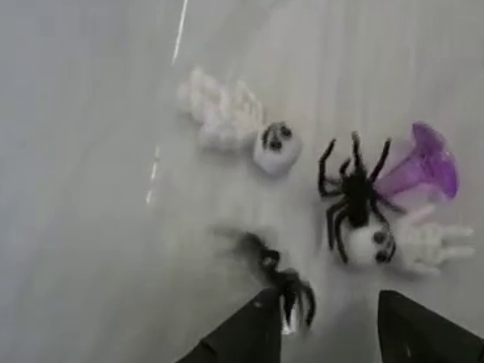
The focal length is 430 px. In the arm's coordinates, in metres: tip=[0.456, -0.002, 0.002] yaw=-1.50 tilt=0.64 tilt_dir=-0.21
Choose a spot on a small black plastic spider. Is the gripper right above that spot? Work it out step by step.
Small black plastic spider: at (278, 278)
Where the gripper would land: (327, 310)
Error right in the image ≈ -0.013 m
Error up in the image ≈ 0.008 m
Image right, in the arm's axes = (cos(yaw), sin(yaw)) = (cos(-1.50), sin(-1.50)) = (0.071, -0.997)
Image up, in the arm's axes = (-sin(yaw), cos(yaw)) = (0.997, 0.071)
Move = error right × image right + error up × image up = -0.013 × (0.071, -0.997) + 0.008 × (0.997, 0.071) = (0.007, 0.014) m
Goal = tip + move = (0.456, -0.002) + (0.007, 0.014) = (0.463, 0.012) m
Distance to move = √(0.007² + 0.014²) = 0.016 m
Lined up (within 0.02 m)? 0.016 < 0.02, so yes
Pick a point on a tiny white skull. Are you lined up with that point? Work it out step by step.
Tiny white skull: at (277, 144)
Where the gripper would land: (327, 310)
Error right in the image ≈ -0.015 m
Error up in the image ≈ 0.042 m
Image right, in the arm's axes = (cos(yaw), sin(yaw)) = (cos(-1.50), sin(-1.50)) = (0.071, -0.997)
Image up, in the arm's axes = (-sin(yaw), cos(yaw)) = (0.997, 0.071)
Move = error right × image right + error up × image up = -0.015 × (0.071, -0.997) + 0.042 × (0.997, 0.071) = (0.041, 0.018) m
Goal = tip + move = (0.456, -0.002) + (0.041, 0.018) = (0.497, 0.016) m
Distance to move = √(0.041² + 0.018²) = 0.045 m
Lined up (within 0.02 m)? 0.045 ≥ 0.02, so no
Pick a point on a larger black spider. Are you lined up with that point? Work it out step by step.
Larger black spider: at (353, 198)
Where the gripper would land: (327, 310)
Error right in the image ≈ 0.006 m
Error up in the image ≈ 0.030 m
Image right, in the arm's axes = (cos(yaw), sin(yaw)) = (cos(-1.50), sin(-1.50)) = (0.071, -0.997)
Image up, in the arm's axes = (-sin(yaw), cos(yaw)) = (0.997, 0.071)
Move = error right × image right + error up × image up = 0.006 × (0.071, -0.997) + 0.030 × (0.997, 0.071) = (0.030, -0.004) m
Goal = tip + move = (0.456, -0.002) + (0.030, -0.004) = (0.486, -0.006) m
Distance to move = √(0.030² + (-0.004)²) = 0.030 m
Lined up (within 0.02 m)? 0.030 ≥ 0.02, so no
